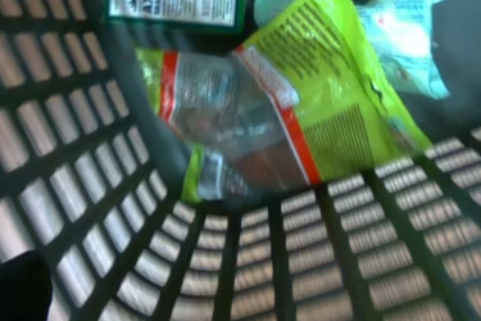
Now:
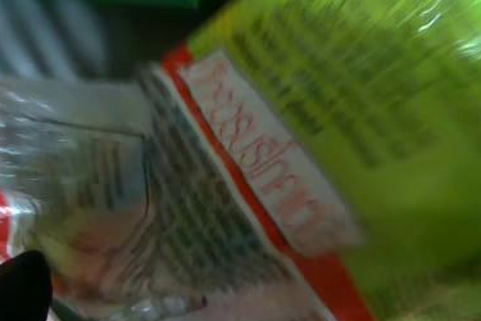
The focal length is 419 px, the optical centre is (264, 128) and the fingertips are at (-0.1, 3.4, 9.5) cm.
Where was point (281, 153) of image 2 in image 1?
[274, 75]
